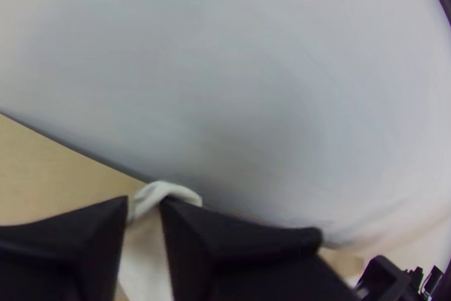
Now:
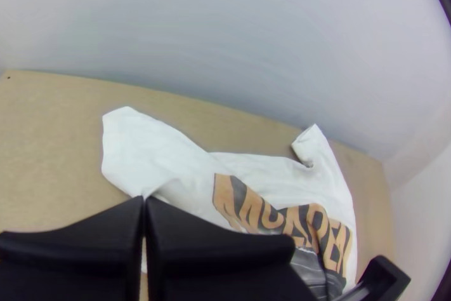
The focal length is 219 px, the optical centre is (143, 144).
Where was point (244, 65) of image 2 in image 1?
[264, 171]
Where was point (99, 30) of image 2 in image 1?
[63, 82]
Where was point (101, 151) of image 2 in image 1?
hidden
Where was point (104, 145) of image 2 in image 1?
hidden
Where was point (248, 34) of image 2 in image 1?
[288, 142]
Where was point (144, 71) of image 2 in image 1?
[123, 148]
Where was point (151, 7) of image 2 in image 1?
[153, 69]
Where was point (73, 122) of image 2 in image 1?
[13, 211]
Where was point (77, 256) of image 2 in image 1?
on the gripper
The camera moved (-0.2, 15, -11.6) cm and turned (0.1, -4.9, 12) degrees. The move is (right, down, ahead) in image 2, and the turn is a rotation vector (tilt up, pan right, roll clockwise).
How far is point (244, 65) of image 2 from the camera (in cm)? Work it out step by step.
Same point in image 1: (264, 171)
Lens distortion: too large to triangulate
Depth ≈ 36.4 cm
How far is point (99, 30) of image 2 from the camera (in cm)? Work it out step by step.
Same point in image 1: (63, 82)
Lens distortion: too large to triangulate
Depth ≈ 34.4 cm
